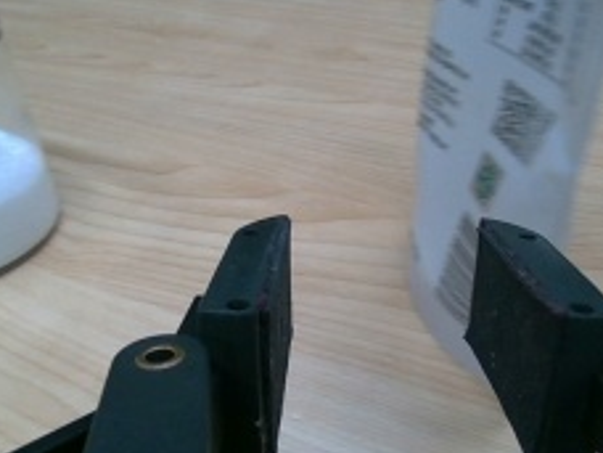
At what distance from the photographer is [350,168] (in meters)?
0.269

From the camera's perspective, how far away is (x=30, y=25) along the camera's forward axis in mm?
446

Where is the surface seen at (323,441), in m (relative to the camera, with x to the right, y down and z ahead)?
(0.006, 0.059, 0.155)

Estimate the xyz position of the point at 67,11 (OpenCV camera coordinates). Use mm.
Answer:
(-183, -168, 468)

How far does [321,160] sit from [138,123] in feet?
0.344

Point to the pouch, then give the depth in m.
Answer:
[514,99], 0.137 m

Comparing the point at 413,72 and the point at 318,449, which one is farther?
the point at 413,72

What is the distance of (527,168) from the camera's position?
0.131 metres

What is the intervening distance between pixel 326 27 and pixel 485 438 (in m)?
0.343

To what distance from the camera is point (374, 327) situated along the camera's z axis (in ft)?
0.615

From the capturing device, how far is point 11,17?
1.517ft

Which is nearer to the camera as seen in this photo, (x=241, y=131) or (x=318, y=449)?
(x=318, y=449)

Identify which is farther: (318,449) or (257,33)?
(257,33)

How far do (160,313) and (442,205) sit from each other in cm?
10.1

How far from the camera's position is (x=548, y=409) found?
7.4 centimetres

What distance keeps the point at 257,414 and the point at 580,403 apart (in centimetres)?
4.3

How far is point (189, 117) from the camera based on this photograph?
31.5 cm

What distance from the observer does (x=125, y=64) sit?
379 mm
